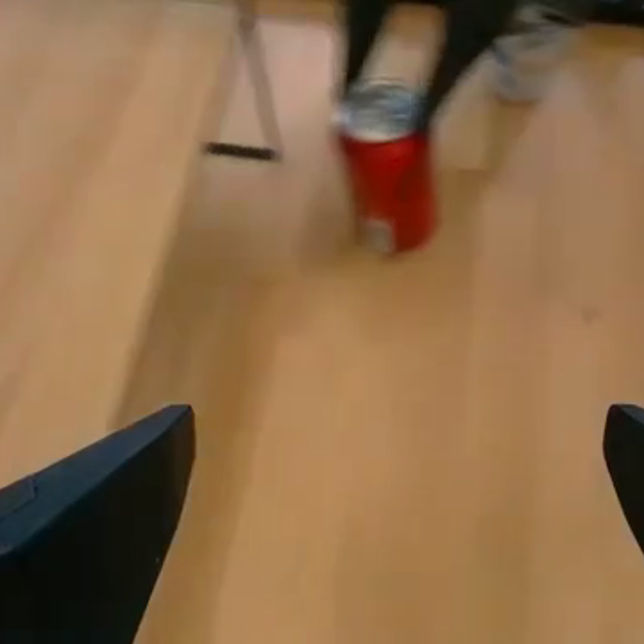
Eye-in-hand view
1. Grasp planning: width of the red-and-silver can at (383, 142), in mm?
53
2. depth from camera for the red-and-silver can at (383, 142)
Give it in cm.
35.2
